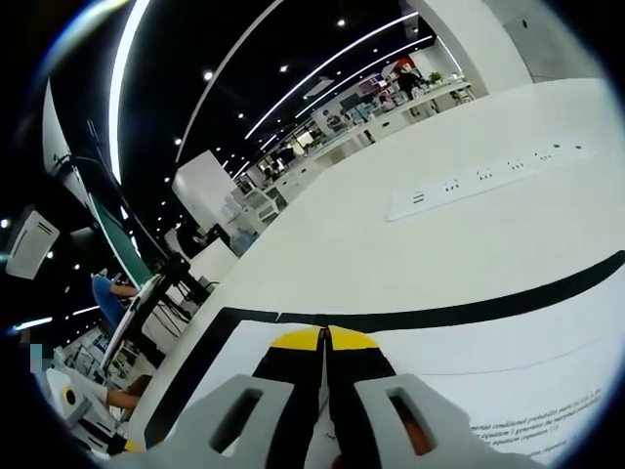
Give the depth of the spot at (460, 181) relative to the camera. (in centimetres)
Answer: 18.6 centimetres, roughly.
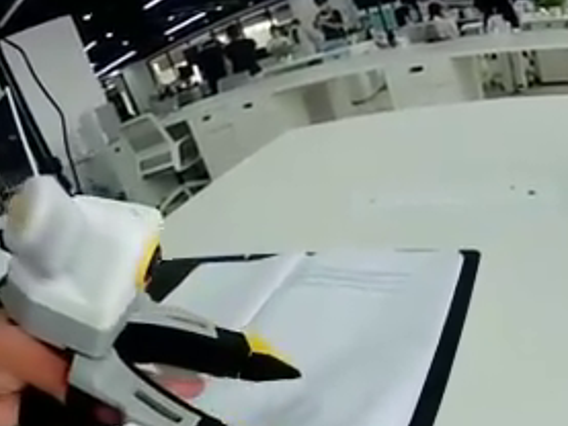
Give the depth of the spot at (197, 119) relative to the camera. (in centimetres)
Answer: 311.9 centimetres, roughly.
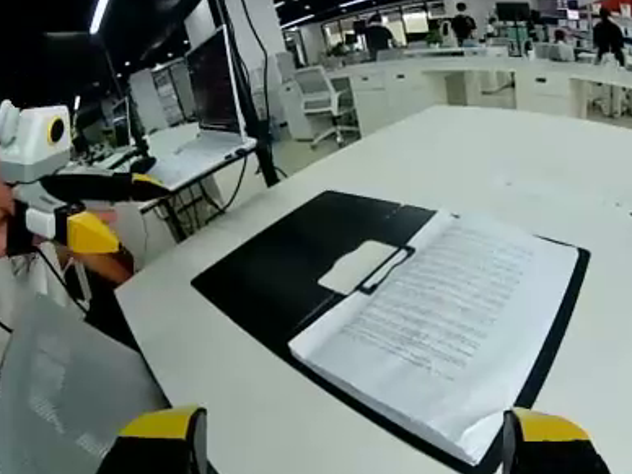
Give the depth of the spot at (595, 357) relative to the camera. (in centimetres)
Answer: 22.1 centimetres, roughly.
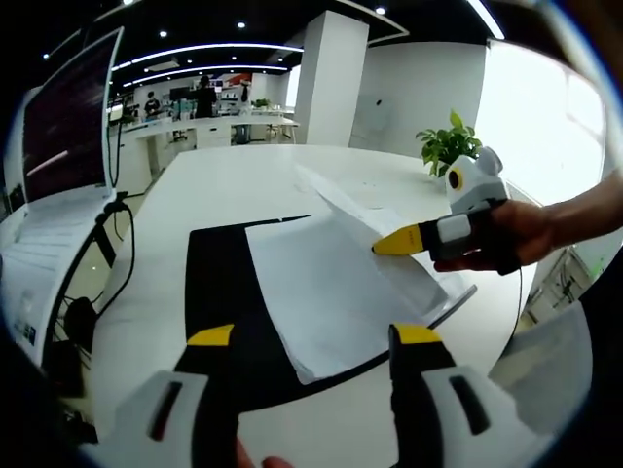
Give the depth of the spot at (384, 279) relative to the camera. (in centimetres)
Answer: 30.3 centimetres, roughly.
